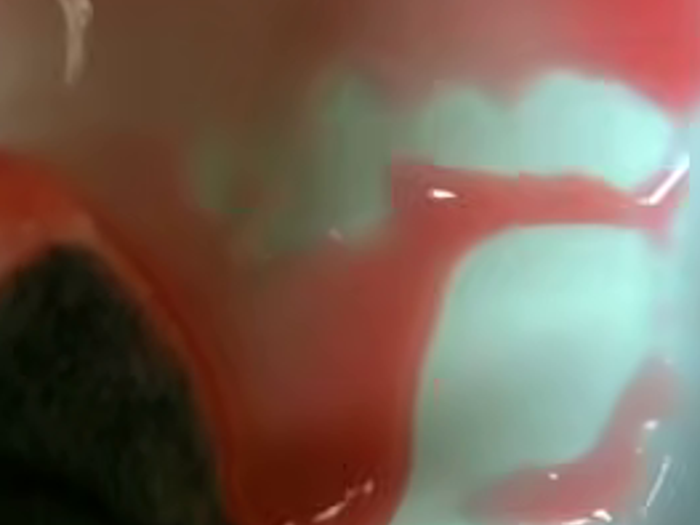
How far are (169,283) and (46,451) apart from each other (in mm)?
21

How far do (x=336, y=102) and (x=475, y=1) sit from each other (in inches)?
0.60

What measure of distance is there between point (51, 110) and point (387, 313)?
40 millimetres

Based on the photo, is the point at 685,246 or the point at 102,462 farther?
the point at 685,246

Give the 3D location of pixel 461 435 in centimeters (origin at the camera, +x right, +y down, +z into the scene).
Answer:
(1.2, 1.9, 10.0)

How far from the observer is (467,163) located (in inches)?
3.51

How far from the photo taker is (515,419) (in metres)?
0.101

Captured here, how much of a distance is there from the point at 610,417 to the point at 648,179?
0.089 ft

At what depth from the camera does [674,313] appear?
100 millimetres

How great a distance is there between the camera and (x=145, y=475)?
77 mm

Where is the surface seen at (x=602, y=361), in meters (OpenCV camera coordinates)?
(0.026, 0.011, 0.101)

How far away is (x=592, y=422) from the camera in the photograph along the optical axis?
4.06 inches

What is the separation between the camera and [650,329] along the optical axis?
0.330ft

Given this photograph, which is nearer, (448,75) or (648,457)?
(448,75)

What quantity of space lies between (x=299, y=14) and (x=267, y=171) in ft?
0.050

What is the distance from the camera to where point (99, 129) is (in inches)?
3.16

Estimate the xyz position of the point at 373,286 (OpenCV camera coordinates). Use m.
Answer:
(0.002, 0.003, 0.092)

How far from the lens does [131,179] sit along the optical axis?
8.2cm

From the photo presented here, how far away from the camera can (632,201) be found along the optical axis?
3.73 inches

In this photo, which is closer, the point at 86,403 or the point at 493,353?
the point at 86,403
